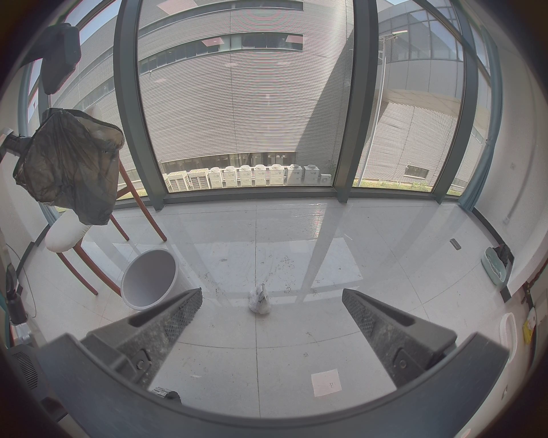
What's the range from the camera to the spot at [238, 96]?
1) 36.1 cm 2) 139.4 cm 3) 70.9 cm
3
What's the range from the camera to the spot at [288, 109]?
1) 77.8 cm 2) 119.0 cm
1
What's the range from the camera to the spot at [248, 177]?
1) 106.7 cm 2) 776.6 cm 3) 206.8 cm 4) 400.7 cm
1
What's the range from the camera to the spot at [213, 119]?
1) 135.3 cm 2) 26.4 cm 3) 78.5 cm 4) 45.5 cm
3
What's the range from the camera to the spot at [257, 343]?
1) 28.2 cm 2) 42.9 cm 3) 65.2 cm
2
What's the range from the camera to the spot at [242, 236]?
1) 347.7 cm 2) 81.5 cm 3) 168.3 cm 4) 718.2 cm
2
